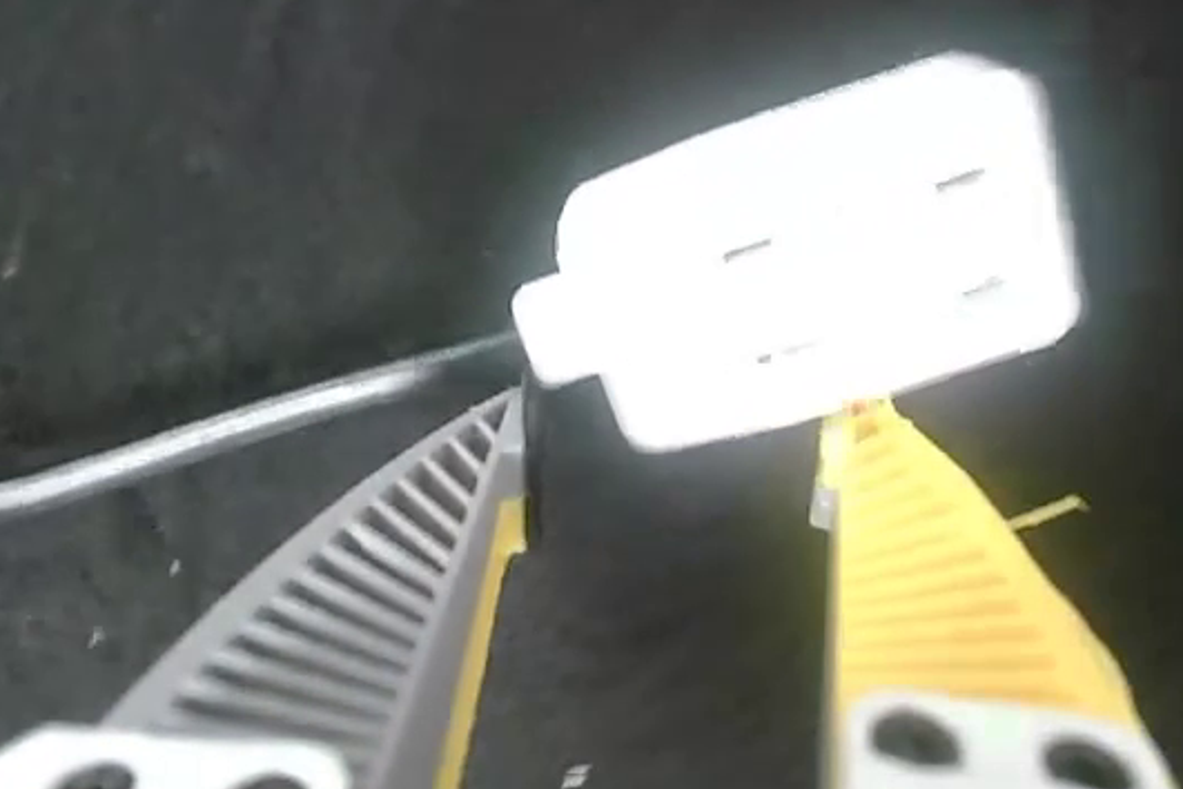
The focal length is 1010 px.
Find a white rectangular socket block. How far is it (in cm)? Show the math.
Location: (820, 259)
Opposite edges: (527, 350), (1057, 179)
Apparent size = √((1057 − 527)² + (350 − 179)²) = 557 px
Physical size ≈ 5.8 cm
Depth = focal length × physical size ÷ apparent size = 1010 × 5.8 ÷ 557 = 10.5 cm
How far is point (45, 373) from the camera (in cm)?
12.6
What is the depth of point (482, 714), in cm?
14.0
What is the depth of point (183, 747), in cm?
7.2
